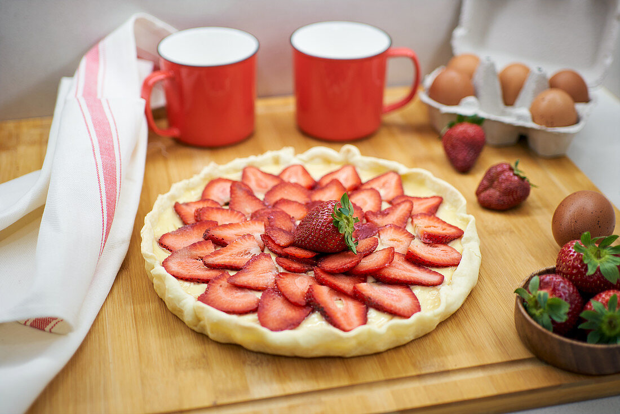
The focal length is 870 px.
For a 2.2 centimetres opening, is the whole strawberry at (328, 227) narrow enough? No
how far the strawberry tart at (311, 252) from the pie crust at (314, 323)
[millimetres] About 66 millimetres
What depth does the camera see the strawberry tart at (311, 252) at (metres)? About 0.682 metres
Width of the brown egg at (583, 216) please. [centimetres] About 3.9 centimetres
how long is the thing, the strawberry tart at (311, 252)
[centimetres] About 26.4 centimetres
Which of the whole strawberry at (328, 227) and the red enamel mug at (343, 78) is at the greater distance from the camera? The red enamel mug
